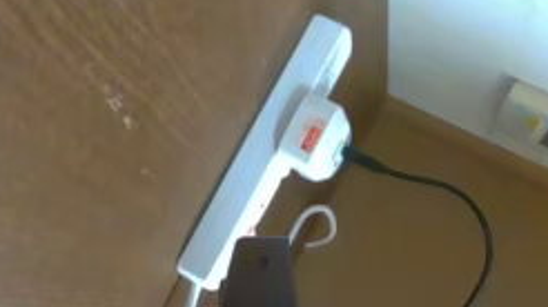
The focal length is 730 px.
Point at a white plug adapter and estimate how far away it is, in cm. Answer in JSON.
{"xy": [297, 136], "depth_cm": 47.4}
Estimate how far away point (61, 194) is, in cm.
30.5
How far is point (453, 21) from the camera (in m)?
0.657
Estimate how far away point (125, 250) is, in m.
0.396
